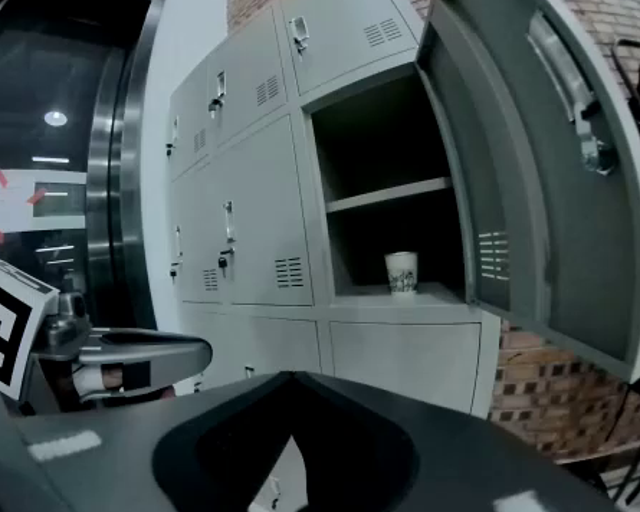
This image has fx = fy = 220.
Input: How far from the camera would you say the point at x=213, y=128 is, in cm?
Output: 54.4cm
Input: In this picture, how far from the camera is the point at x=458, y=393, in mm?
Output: 298mm
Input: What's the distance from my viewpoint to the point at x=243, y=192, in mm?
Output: 497mm
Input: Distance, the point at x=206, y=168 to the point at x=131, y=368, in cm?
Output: 60.6cm
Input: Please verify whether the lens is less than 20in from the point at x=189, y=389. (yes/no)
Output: no
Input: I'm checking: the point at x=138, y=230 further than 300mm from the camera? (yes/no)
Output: yes
